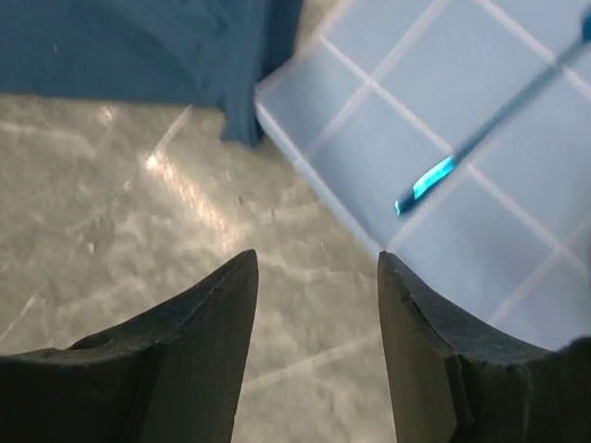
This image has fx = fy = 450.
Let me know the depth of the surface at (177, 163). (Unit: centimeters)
32.3
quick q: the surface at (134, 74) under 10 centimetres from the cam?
no
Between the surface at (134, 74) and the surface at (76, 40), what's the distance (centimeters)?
5.1
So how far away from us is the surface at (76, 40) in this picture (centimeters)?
32.7
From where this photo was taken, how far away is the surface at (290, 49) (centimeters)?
29.6
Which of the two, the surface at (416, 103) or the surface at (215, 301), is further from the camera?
surface at (416, 103)
